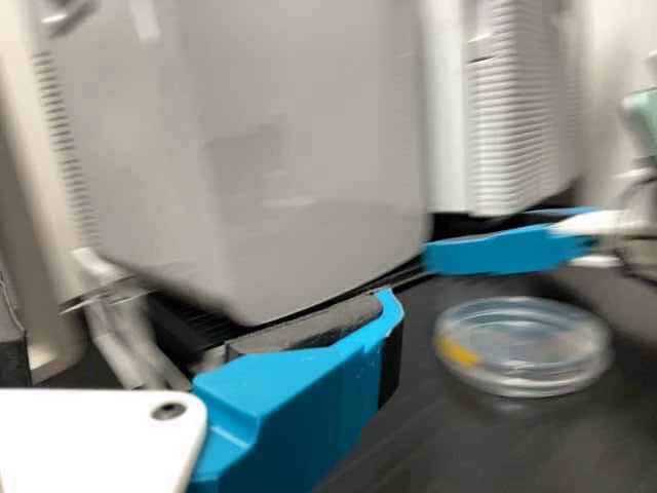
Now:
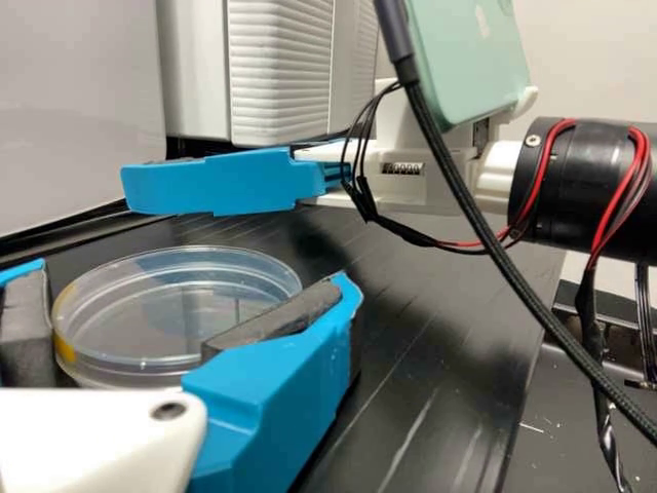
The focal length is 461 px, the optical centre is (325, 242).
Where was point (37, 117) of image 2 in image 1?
[361, 206]
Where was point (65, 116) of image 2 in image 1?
[373, 204]
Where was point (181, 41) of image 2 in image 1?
[435, 144]
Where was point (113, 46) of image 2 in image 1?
[398, 155]
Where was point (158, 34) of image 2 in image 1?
[421, 141]
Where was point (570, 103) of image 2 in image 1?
out of view
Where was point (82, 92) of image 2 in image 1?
[382, 188]
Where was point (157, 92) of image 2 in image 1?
[419, 182]
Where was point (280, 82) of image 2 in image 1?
[513, 166]
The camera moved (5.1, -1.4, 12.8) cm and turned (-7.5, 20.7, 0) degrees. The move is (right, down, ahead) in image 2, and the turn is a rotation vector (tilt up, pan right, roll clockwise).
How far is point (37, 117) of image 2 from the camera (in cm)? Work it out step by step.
Match in image 1: (361, 206)
Lens distortion: small
Corrected for the turn = (361, 206) rotated by (7.5, -20.7, 0) degrees = (190, 141)
Parallax in x = 190 - 37 = 153 px
Pixels from centre = 190 - 325 = -135 px
Depth = (focal length * move right - pixels from centre * move ahead) / parallax = (461 * 5.1 - (-135) * 12.8) / 153 = (2351.1 - (-1728)) / 153 = 4079.1 / 153 = 26.7 cm
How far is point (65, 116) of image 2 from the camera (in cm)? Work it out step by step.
Match in image 1: (373, 204)
Lens distortion: small
Corrected for the turn = (373, 204) rotated by (7.5, -20.7, 0) degrees = (203, 140)
Parallax in x = 203 - 65 = 138 px
Pixels from centre = 203 - 325 = -122 px
Depth = (focal length * move right - pixels from centre * move ahead) / parallax = (461 * 5.1 - (-122) * 12.8) / 138 = (2351.1 - (-1561.6)) / 138 = 3912.7 / 138 = 28.4 cm
